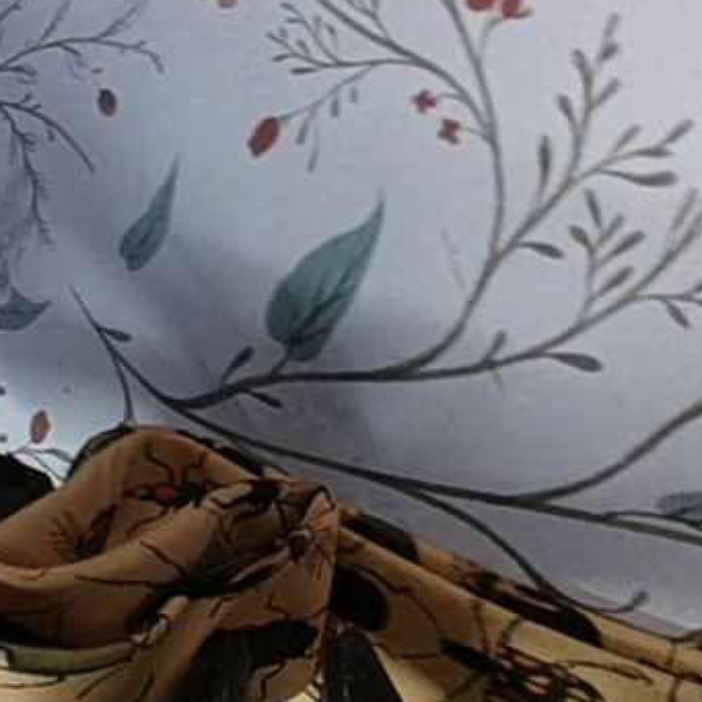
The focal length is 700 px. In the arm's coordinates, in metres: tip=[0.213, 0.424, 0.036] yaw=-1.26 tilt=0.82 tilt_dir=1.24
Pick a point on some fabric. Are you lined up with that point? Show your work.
Fabric: pixel (173, 542)
Going straight down, the gripper lands at: (284, 655)
Gap right in the image ~ -0.004 m
Gap up in the image ~ 0.021 m
Image right, in the arm's axes = (cos(yaw), sin(yaw)) = (cos(-1.26), sin(-1.26)) = (0.306, -0.952)
Image up, in the arm's axes = (-sin(yaw), cos(yaw)) = (0.952, 0.306)
Move = gap right * image right + gap up * image up = -0.004 * (0.306, -0.952) + 0.021 * (0.952, 0.306) = (0.019, 0.010) m
Goal = tip + move = (0.213, 0.424) + (0.019, 0.010) = (0.232, 0.434) m
Distance to move = sqrt(0.019**2 + 0.010**2) = 0.021 m
Lined up (within 0.02 m)? 0.021 >= 0.02, so no
